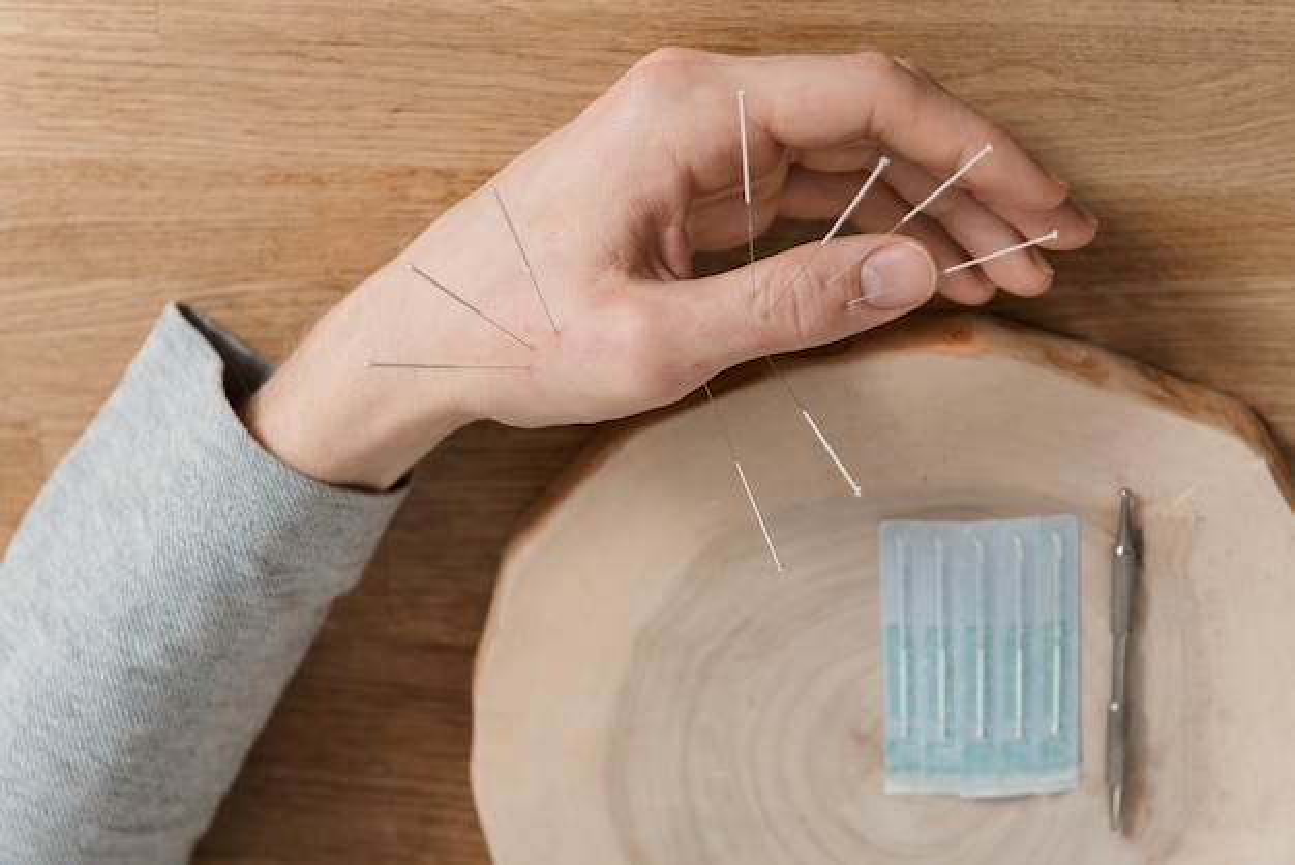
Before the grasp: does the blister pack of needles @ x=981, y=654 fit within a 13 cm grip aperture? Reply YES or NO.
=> YES
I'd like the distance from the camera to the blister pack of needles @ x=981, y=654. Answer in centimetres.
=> 70.4 cm
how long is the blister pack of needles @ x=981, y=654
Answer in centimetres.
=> 7.8 cm
